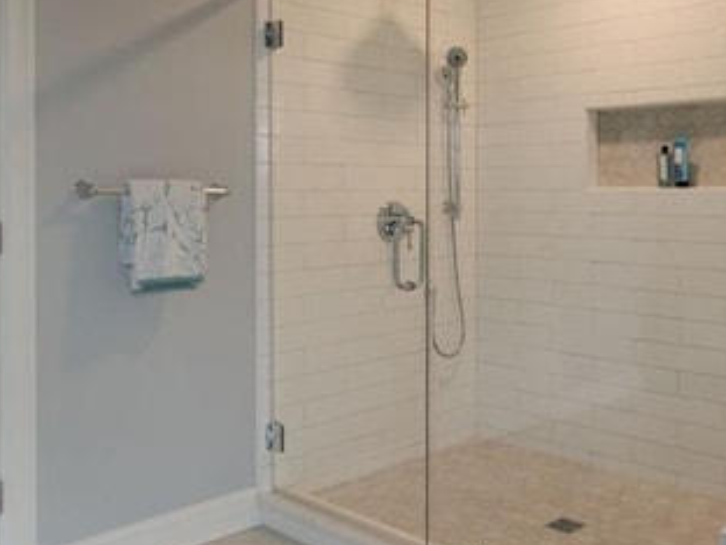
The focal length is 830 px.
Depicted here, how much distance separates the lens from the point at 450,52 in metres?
3.37

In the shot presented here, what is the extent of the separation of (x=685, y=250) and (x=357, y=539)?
1.57 meters

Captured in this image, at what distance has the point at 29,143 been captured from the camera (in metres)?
2.60

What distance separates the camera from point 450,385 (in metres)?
3.51

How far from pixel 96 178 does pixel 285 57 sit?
837 mm

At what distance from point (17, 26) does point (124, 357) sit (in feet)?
3.50

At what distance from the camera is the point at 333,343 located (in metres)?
3.36

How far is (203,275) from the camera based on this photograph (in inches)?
115

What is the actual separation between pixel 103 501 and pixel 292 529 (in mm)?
635

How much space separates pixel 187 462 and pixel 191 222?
0.84m

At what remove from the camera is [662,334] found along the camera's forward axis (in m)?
3.11

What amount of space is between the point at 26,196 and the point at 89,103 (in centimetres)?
34

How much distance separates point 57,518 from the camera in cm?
276

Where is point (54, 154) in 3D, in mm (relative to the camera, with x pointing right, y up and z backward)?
(-918, 364, -2651)

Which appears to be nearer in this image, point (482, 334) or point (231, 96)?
point (231, 96)

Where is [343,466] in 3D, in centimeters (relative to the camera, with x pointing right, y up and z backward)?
(-6, -75, -335)

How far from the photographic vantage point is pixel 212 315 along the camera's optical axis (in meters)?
3.06

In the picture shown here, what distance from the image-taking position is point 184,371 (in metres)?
3.01

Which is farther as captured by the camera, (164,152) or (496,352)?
(496,352)

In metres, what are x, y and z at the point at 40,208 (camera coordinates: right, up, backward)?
(-0.95, 0.20, -2.65)
